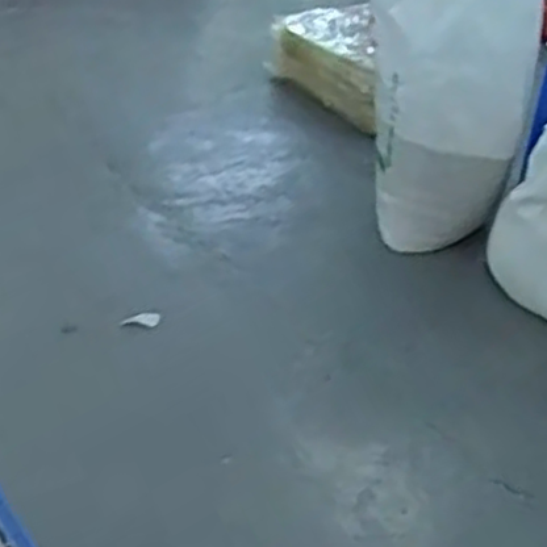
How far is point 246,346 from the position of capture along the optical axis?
1.739 m

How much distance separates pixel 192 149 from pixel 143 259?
0.432 meters

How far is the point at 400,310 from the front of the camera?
187.5cm

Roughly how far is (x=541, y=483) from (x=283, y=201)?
91.3 cm

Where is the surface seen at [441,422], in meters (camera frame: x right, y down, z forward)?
(0.286, 0.254, 1.582)

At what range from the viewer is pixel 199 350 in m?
1.773

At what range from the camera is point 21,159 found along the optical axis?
2284 millimetres

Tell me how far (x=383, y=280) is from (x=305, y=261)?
17.8 cm

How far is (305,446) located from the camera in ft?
5.461

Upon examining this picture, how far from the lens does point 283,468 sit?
59.51 inches

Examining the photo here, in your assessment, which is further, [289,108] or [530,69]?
[289,108]

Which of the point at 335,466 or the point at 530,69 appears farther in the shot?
the point at 530,69

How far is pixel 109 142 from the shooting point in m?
2.381

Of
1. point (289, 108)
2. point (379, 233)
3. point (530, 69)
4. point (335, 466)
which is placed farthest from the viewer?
point (289, 108)

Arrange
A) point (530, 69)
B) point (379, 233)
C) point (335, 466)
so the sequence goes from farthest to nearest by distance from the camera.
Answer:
point (379, 233) → point (530, 69) → point (335, 466)

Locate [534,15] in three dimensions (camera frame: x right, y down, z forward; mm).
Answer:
(474, -469, 1698)

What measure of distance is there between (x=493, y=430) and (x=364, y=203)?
67.8 centimetres

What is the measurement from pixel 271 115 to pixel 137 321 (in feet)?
3.211

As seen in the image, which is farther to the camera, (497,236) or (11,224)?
(11,224)

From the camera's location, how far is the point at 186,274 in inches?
75.52

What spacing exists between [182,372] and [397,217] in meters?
0.577

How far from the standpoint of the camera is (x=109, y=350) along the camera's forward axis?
1.819 meters

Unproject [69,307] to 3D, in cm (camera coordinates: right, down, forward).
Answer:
(-39.7, 6.6, 184.3)
